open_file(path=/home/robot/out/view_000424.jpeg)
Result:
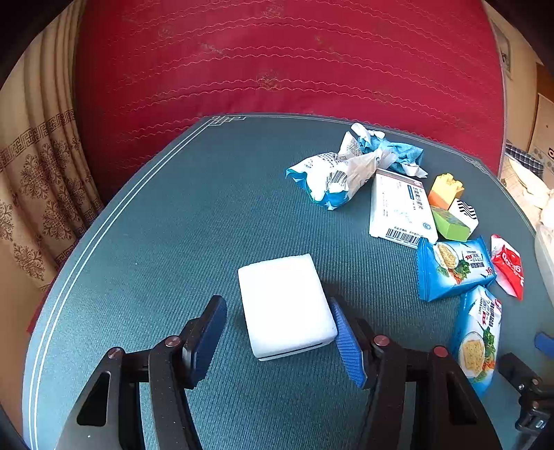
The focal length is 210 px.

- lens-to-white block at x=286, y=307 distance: 10.3cm.
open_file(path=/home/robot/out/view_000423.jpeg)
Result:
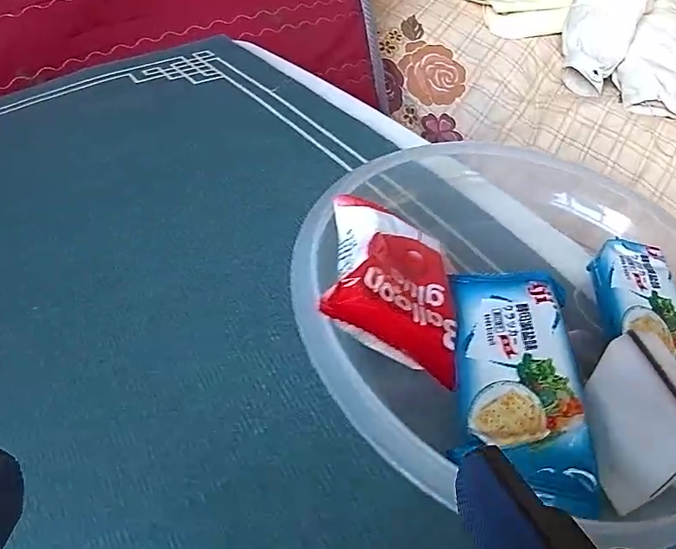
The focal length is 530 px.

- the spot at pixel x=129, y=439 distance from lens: 17.7cm.
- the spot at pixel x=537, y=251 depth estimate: 27.7cm.
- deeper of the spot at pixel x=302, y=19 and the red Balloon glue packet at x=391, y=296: The spot at pixel x=302, y=19.
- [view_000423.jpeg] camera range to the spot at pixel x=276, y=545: 15.5cm.
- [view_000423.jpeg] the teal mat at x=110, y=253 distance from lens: 25.2cm.
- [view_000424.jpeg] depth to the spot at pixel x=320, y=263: 15.9cm.
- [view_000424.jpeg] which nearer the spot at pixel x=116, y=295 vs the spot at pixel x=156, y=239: The spot at pixel x=116, y=295.
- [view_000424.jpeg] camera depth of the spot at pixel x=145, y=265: 15.5cm.
